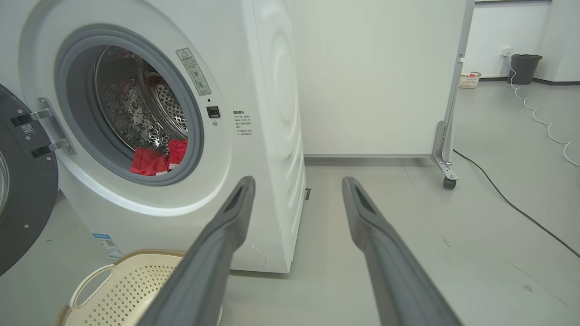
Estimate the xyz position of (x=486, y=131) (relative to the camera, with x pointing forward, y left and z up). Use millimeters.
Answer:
(1320, -1238, 283)

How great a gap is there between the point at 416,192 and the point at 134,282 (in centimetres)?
100.2

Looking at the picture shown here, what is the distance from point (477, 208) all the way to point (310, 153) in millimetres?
694

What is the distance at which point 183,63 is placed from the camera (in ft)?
1.249

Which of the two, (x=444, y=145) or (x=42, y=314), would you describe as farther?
(x=444, y=145)

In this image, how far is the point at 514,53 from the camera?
7.869 feet

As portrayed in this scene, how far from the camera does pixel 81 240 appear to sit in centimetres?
84.9

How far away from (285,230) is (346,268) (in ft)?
0.751

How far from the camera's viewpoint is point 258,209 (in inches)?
19.38

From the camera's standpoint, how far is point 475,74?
233.8 centimetres

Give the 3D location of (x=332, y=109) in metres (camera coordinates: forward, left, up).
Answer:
(0.967, -0.199, 0.298)

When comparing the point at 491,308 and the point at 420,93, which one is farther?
the point at 420,93

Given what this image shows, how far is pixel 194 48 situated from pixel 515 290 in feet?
2.905

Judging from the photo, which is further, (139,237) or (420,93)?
(420,93)

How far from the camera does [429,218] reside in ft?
2.487

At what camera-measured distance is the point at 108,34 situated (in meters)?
0.378

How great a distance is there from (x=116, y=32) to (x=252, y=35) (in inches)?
9.48

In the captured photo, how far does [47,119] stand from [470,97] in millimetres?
2846

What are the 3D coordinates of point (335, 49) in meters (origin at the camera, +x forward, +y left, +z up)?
(0.849, -0.187, 0.496)

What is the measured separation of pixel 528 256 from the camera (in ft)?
1.912

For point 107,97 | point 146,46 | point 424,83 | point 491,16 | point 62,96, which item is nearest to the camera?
point 146,46

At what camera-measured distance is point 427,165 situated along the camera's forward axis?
1056 millimetres

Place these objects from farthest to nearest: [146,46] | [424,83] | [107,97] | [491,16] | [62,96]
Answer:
[491,16] > [424,83] > [107,97] > [62,96] > [146,46]
